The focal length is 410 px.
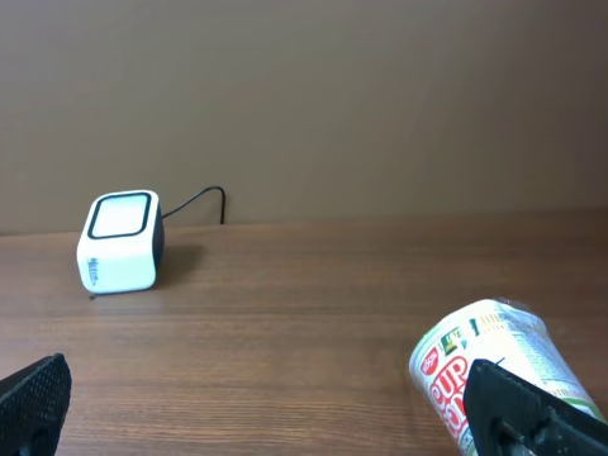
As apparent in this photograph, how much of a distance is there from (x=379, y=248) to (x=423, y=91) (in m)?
0.219

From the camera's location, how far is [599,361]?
1.188 ft

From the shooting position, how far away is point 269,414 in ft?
1.035

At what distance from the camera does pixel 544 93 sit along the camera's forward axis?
569 millimetres

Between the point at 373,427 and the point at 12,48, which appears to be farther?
the point at 12,48

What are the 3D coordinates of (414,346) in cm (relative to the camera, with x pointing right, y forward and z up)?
(9.9, 38.2, -10.7)

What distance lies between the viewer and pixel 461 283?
1.549 ft

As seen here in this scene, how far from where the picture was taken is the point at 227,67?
54.6cm

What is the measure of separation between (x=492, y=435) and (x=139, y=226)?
0.458 metres

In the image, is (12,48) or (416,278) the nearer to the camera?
(416,278)

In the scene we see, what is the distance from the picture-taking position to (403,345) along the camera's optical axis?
0.384 metres

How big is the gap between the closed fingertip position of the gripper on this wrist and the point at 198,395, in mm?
272

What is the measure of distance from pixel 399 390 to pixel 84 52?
56.3 centimetres

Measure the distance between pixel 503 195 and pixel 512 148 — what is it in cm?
7.1

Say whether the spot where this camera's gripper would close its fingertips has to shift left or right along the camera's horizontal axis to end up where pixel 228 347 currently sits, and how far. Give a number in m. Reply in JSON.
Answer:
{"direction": "left", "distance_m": 0.063}

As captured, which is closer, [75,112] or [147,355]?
[147,355]

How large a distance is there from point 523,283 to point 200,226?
0.443m

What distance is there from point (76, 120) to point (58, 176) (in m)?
0.099

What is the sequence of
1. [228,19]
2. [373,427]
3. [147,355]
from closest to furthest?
[373,427] < [147,355] < [228,19]

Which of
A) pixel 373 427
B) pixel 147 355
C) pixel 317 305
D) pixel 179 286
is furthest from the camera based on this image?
pixel 179 286

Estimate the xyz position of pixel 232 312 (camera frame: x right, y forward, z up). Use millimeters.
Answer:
(-77, 434, -90)

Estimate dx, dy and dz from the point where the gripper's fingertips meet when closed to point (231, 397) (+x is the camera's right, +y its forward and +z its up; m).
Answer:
(-0.051, 0.237, -0.104)

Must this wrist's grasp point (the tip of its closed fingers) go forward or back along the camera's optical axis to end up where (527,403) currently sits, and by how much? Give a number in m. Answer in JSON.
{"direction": "back", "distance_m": 0.018}

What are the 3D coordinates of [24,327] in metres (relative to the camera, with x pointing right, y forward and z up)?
(-0.305, 0.420, -0.109)

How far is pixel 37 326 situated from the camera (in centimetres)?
41.9

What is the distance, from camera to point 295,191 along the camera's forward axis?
24.61 inches

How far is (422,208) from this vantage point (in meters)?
0.639
